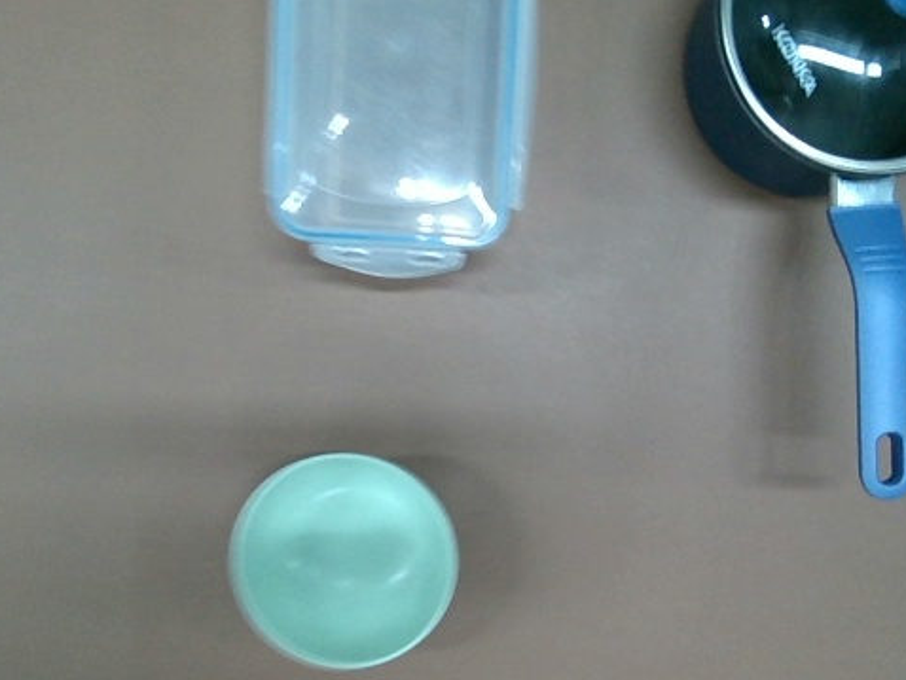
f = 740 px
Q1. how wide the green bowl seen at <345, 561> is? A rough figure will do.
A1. approximately 0.14 meters

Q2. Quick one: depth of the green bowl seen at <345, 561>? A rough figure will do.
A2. approximately 0.49 meters

